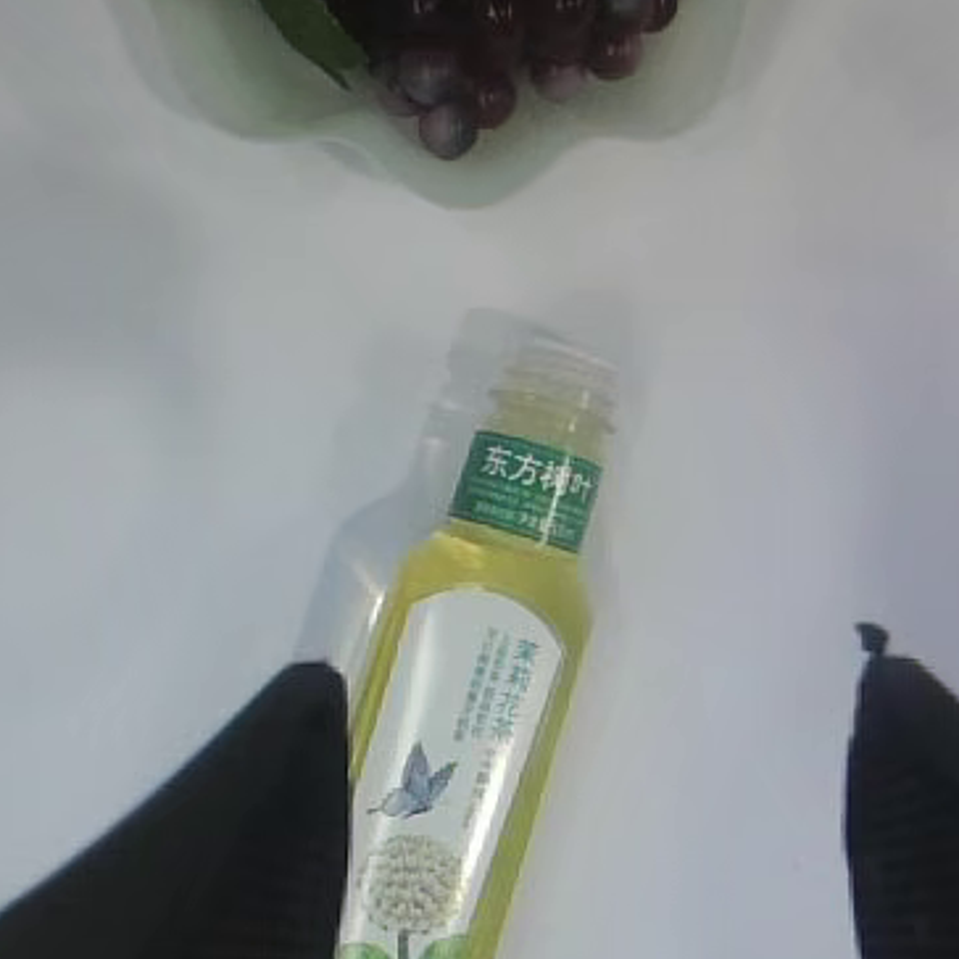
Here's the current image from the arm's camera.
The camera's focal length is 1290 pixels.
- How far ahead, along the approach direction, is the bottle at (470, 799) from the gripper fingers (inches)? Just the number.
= 7
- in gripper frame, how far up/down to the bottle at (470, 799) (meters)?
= 0.15 down
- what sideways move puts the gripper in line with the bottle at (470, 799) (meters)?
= 0.03 to the left
